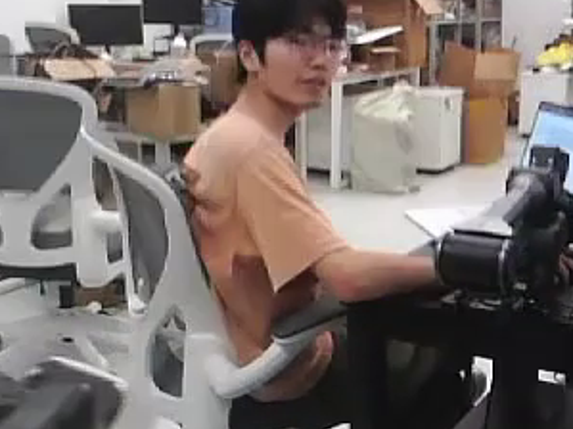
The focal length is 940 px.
Of the spot at (242,305) and the spot at (16,272), the one in front from the camera's view is the spot at (242,305).
Straight-line distance, the spot at (183,361) to the spot at (196,359): 0.11 m.
For the spot at (209,198) versus the spot at (424,414), closer to the camera is the spot at (209,198).
The spot at (282,16) is at a depth of 1.64 m.
From the viewpoint of this photo, the spot at (196,359) is 1.81 m away.
